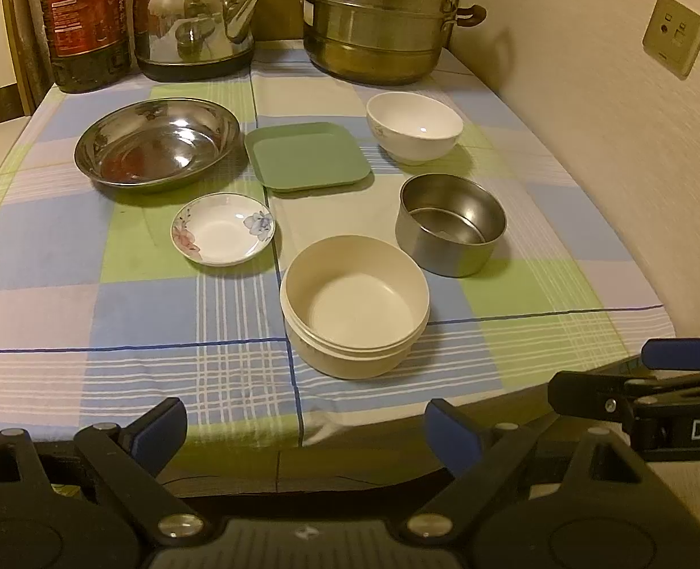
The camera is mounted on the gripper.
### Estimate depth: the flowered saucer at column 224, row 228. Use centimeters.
42.7 centimeters

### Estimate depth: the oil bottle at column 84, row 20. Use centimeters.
50.3 centimeters

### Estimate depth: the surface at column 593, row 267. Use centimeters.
47.2 centimeters

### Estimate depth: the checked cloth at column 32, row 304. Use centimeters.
33.1 centimeters

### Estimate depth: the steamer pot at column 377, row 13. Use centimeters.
57.9 centimeters

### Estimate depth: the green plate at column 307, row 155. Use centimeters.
52.4 centimeters

